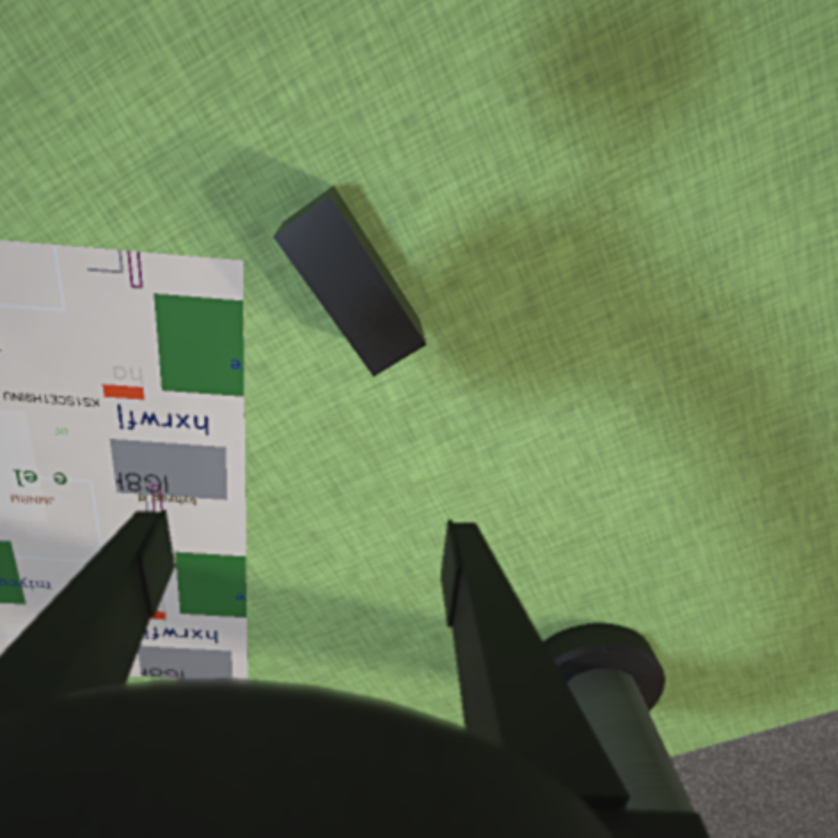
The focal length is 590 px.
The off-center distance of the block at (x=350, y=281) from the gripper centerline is 0.004 m right.
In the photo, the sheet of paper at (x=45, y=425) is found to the left of the gripper.
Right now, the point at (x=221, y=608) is 0.288 m from the gripper tips.
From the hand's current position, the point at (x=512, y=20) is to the right.
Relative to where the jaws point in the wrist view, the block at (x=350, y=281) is 0.013 m up.
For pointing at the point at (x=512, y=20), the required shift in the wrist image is up.
